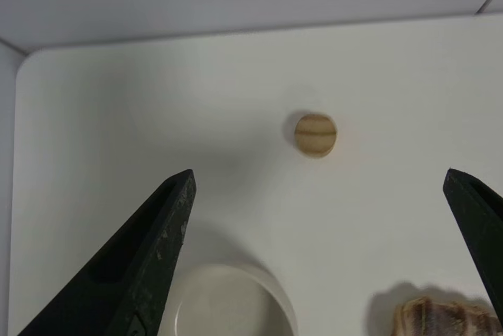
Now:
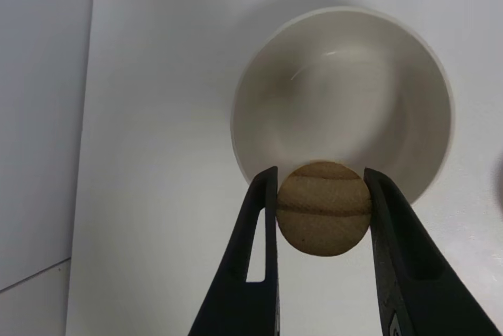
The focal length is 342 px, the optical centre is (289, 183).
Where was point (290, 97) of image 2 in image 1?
[185, 311]
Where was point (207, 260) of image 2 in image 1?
out of view
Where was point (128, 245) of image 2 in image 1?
out of view
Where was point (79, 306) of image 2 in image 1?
out of view
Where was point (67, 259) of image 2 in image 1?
out of view
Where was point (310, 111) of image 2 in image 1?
[204, 318]
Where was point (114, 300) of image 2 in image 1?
out of view
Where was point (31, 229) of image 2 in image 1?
out of view
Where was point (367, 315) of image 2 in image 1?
out of view
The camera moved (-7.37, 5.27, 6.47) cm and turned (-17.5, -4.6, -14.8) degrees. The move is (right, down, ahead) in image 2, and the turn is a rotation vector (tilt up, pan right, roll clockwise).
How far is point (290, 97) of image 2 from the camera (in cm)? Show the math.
In image 1: (185, 311)
Lens distortion: small
Without the rotation = (185, 311) rotated by (17.5, 4.6, 14.8) degrees = (205, 176)
Disparity in x = 205 - 290 = -85 px
Pixels from centre = 205 - 289 = -84 px
Depth = (focal length * move right - pixels from centre * move ahead) / disparity = (342 * (-7.37) - (-84) * 6.47) / (-85) = (-2520.54 - (-543.48)) / (-85) = -1977.06 / (-85) = 23.3 cm
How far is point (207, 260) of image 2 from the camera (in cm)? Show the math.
In image 1: out of view, so can't triangulate
Depth by eye: about 26.9 cm
